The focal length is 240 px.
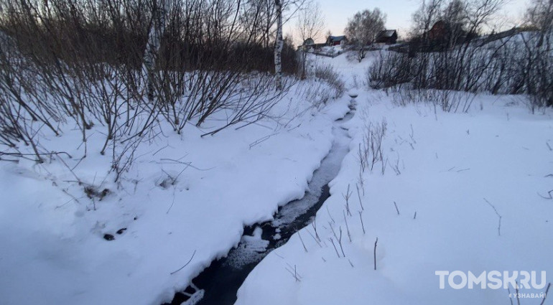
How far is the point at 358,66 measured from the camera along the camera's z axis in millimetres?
27625

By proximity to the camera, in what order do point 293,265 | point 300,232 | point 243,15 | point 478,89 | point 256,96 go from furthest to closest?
point 478,89
point 256,96
point 243,15
point 300,232
point 293,265

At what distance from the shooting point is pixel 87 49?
9.41 feet

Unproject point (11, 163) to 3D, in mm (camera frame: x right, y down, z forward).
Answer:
(-2768, 113, 2549)

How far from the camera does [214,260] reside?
2594 millimetres

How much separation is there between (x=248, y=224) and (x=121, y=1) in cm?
320

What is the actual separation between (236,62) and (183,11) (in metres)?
1.00

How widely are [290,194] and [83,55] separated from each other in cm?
322

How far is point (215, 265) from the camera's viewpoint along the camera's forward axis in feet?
8.45

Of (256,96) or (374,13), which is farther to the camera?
(374,13)

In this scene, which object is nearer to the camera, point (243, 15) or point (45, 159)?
point (45, 159)

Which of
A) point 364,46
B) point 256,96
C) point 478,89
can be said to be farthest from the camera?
point 364,46

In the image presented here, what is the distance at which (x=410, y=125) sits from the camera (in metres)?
5.45

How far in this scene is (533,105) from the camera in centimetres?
520

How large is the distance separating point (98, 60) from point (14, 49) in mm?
899

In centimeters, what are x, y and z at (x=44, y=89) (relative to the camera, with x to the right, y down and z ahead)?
(-300, -81, 314)

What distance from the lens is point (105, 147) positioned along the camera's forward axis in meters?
2.98

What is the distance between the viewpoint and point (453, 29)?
9.70 metres

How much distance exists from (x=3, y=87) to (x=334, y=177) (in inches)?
183

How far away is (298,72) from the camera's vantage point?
13.4 m

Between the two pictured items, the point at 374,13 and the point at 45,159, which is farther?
the point at 374,13

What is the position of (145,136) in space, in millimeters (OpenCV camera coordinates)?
(-1886, -227, 3508)

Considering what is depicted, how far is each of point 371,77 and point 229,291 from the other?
13366mm
